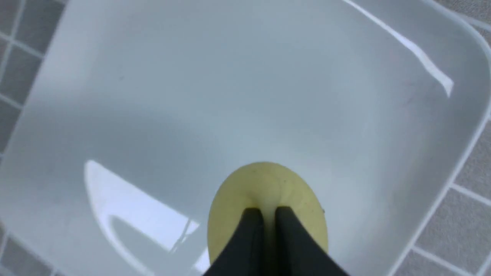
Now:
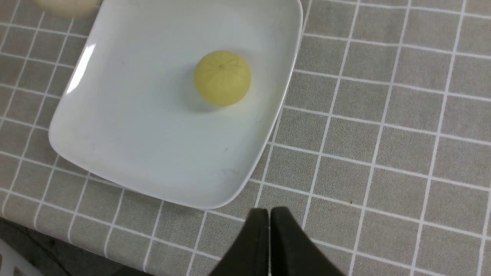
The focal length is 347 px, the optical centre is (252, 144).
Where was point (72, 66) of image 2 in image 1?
[36, 59]
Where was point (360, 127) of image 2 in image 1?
out of view
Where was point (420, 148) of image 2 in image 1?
out of view
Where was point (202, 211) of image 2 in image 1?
out of view
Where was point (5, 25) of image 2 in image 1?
out of view
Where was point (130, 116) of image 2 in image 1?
[133, 178]
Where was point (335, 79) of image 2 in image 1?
out of view
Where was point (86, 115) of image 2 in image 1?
[62, 160]
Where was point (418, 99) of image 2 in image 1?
out of view
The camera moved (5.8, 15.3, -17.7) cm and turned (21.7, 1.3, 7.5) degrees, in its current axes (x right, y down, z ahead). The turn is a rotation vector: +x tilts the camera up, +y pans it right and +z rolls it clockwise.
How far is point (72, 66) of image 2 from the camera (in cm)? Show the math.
In image 1: (36, 59)
Lens distortion: small
Corrected for the turn = (36, 59) rotated by (-21.7, -1.3, -7.5) degrees = (25, 222)
Shift in y = 222 - 66 = 156 px
Pixels from centre = 222 - 144 = 78 px
Depth = (focal length * move down - pixels from centre * move ahead) / shift = (347 * 15.3 - 78 * (-17.7)) / 156 = (5309.1 - (-1380.6)) / 156 = 6689.7 / 156 = 42.9 cm
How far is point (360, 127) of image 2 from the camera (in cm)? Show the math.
In image 1: out of view, so can't triangulate
Depth by eye: about 33.5 cm
